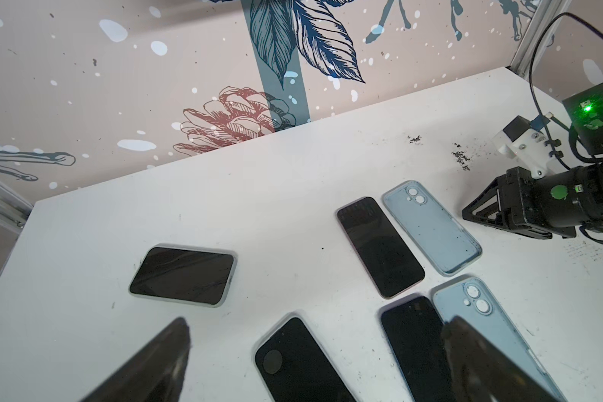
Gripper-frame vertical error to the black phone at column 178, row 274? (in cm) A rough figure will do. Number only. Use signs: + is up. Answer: -20
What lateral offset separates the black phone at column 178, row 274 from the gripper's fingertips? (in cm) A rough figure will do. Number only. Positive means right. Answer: -21
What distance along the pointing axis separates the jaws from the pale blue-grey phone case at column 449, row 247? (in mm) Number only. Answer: 236
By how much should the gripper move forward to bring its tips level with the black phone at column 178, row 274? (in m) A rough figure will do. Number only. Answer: 0.22
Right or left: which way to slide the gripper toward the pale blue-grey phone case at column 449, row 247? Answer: right
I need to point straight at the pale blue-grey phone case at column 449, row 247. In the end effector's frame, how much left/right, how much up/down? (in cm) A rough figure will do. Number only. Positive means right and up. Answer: (20, -16)
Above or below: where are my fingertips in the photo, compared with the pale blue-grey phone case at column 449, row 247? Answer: below
